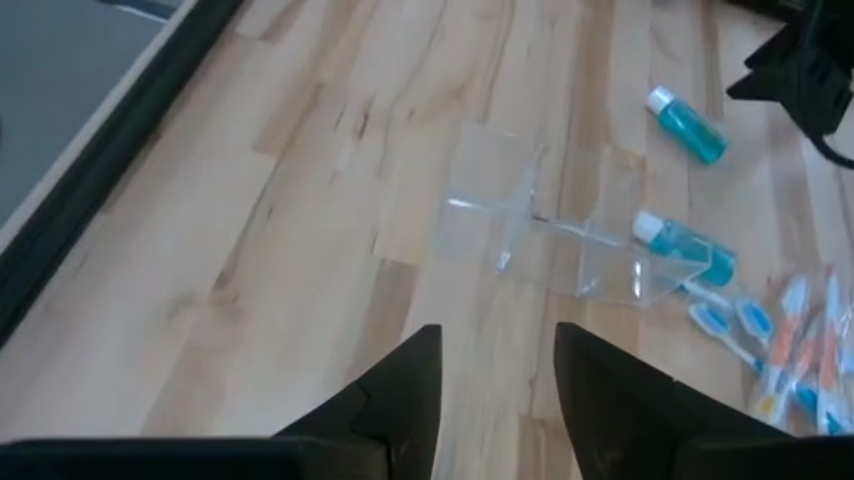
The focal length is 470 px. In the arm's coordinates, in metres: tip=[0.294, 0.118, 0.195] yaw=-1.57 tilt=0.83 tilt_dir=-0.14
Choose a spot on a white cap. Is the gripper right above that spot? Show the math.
White cap: at (661, 98)
Where the gripper would land: (429, 442)
Gap right in the image ≈ 0.219 m
Gap up in the image ≈ 0.318 m
Image right, in the arm's axes = (cos(yaw), sin(yaw)) = (cos(-1.57), sin(-1.57)) = (0.001, -1.000)
Image up, in the arm's axes = (-sin(yaw), cos(yaw)) = (1.000, 0.001)
Move = gap right × image right + gap up × image up = 0.219 × (0.001, -1.000) + 0.318 × (1.000, 0.001) = (0.318, -0.219) m
New position = tip + move = (0.294, 0.118) + (0.318, -0.219) = (0.612, -0.101) m
Distance to move = √(0.318² + (-0.219)²) = 0.386 m
Lined up (within 0.02 m)? 0.386 ≥ 0.02, so no
